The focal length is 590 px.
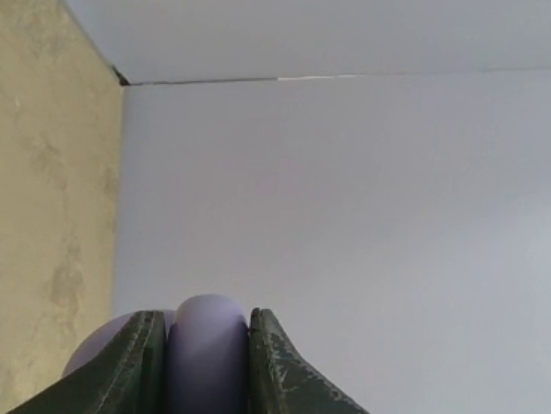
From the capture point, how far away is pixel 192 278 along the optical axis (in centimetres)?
79.6

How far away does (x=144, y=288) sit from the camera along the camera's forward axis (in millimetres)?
793

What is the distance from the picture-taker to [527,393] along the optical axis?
751 millimetres

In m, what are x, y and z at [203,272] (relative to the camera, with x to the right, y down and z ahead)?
(-0.100, 0.090, 0.797)

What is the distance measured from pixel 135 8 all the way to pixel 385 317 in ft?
1.64

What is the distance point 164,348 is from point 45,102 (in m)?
0.52

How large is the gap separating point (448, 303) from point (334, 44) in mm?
374

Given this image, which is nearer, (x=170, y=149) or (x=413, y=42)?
(x=413, y=42)

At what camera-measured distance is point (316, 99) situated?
0.86 metres

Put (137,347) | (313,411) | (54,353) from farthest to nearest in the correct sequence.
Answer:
(54,353), (137,347), (313,411)

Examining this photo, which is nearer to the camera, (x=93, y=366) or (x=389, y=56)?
(x=93, y=366)

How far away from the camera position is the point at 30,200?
0.55 meters

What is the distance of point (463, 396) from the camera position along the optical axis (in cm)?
75.0

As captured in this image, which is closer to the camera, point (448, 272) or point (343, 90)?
point (448, 272)

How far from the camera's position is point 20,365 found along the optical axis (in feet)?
1.71

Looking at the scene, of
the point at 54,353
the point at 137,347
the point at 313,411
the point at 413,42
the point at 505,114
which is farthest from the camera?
the point at 505,114

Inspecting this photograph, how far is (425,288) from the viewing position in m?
0.79

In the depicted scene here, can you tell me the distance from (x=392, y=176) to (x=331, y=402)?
75.9 centimetres

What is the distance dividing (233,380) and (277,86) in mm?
777

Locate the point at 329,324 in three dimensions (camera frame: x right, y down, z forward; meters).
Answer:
(0.070, 0.156, 0.775)

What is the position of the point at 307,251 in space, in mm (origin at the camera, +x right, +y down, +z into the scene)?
(42, 61, 802)

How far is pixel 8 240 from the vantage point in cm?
50.4

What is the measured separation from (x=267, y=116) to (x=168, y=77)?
0.16m
